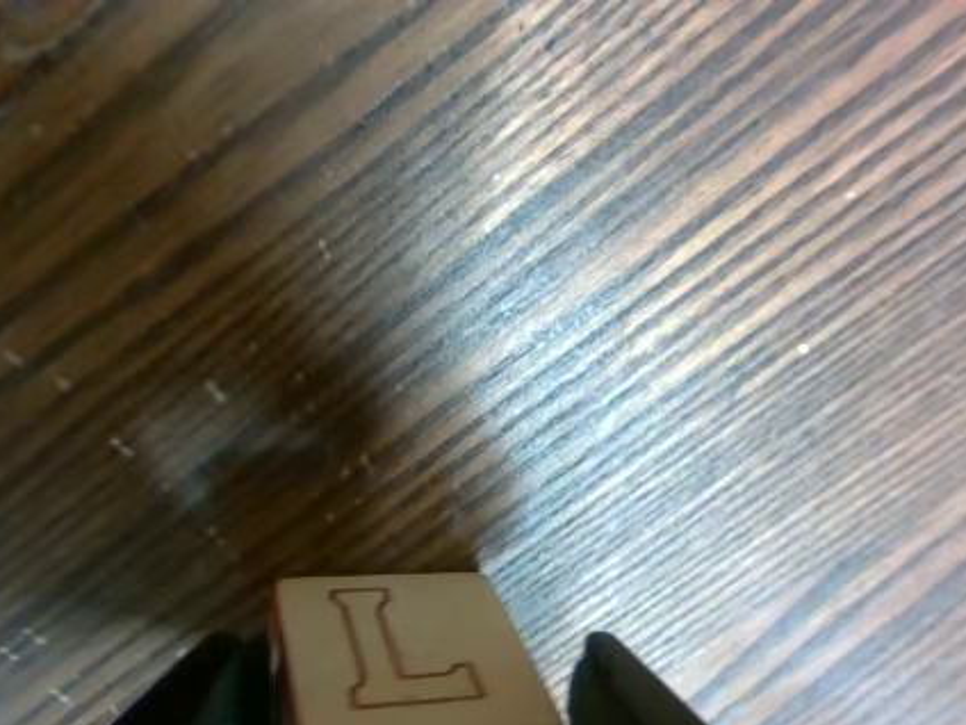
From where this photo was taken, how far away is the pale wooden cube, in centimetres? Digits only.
8.0

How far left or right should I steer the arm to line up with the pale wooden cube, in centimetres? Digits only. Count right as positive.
0.4

